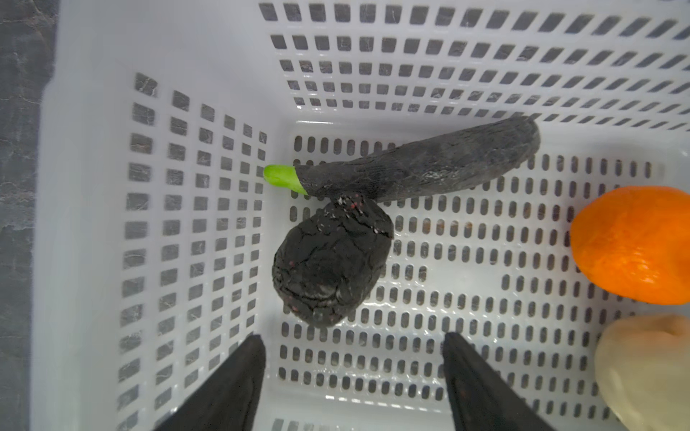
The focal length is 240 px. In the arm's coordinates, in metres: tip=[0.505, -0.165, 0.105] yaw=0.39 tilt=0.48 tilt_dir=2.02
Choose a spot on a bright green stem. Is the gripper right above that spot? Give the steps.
Bright green stem: at (279, 174)
Going straight down, the gripper lands at: (348, 317)
Gap right in the image ≈ -0.044 m
Gap up in the image ≈ 0.074 m
Image right, in the arm's axes = (cos(yaw), sin(yaw)) = (cos(0.39), sin(0.39)) = (0.925, 0.380)
Image up, in the arm's axes = (-sin(yaw), cos(yaw)) = (-0.380, 0.925)
Move = gap right × image right + gap up × image up = -0.044 × (0.925, 0.380) + 0.074 × (-0.380, 0.925) = (-0.069, 0.052) m
Target = tip + move = (0.505, -0.165) + (-0.069, 0.052) = (0.436, -0.113) m
Distance to move = √((-0.069)² + 0.052²) = 0.086 m
Lined up (within 0.02 m)? 0.086 ≥ 0.02, so no
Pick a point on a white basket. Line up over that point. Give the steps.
White basket: at (192, 92)
Going straight down, the gripper lands at: (348, 317)
Gap right in the image ≈ -0.070 m
Gap up in the image ≈ 0.102 m
Image right, in the arm's axes = (cos(yaw), sin(yaw)) = (cos(0.39), sin(0.39)) = (0.925, 0.380)
Image up, in the arm's axes = (-sin(yaw), cos(yaw)) = (-0.380, 0.925)
Move = gap right × image right + gap up × image up = -0.070 × (0.925, 0.380) + 0.102 × (-0.380, 0.925) = (-0.104, 0.068) m
Target = tip + move = (0.505, -0.165) + (-0.104, 0.068) = (0.401, -0.097) m
Distance to move = √((-0.104)² + 0.068²) = 0.124 m
Lined up to begin with (within 0.02 m)? 0.124 ≥ 0.02, so no
